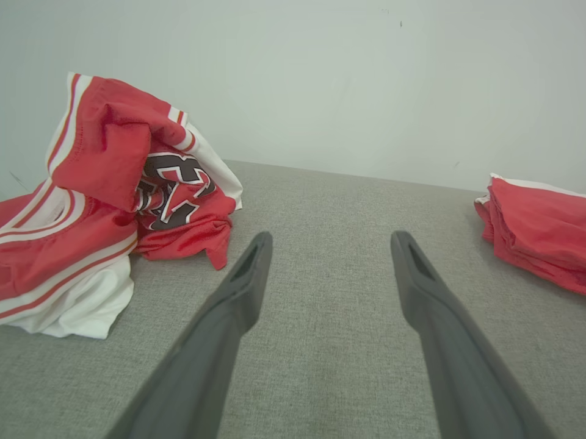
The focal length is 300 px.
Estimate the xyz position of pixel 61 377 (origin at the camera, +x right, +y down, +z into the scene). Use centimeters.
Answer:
(-14.6, 10.0, 19.3)

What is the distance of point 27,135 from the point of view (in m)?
0.737

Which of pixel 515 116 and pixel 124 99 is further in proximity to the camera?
pixel 515 116

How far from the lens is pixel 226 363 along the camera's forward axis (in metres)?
0.071

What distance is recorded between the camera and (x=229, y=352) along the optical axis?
73 mm

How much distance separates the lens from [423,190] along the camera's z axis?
442 mm

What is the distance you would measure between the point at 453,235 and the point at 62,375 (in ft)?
1.203

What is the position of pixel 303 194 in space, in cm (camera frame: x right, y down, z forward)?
(1.6, -3.3, 39.8)

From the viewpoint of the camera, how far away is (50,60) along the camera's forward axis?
2.133 ft

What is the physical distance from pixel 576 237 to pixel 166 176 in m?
0.396

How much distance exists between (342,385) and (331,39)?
585 mm

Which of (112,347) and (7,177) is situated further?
(7,177)

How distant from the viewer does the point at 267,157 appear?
0.681 meters

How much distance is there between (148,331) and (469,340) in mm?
219

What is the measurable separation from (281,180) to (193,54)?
0.362 meters

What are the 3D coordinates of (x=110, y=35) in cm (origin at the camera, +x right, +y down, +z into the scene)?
(-35.3, -35.8, 61.4)

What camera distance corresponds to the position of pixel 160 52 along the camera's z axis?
0.617 m

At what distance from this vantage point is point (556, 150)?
0.575 meters

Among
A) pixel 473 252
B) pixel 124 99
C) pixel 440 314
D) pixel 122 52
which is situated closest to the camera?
pixel 440 314

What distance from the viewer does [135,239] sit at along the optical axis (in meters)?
0.264

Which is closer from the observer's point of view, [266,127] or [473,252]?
[473,252]

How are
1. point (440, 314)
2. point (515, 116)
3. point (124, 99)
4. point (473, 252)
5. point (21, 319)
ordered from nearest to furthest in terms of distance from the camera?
point (440, 314) < point (21, 319) < point (124, 99) < point (473, 252) < point (515, 116)

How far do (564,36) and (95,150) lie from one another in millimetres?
757
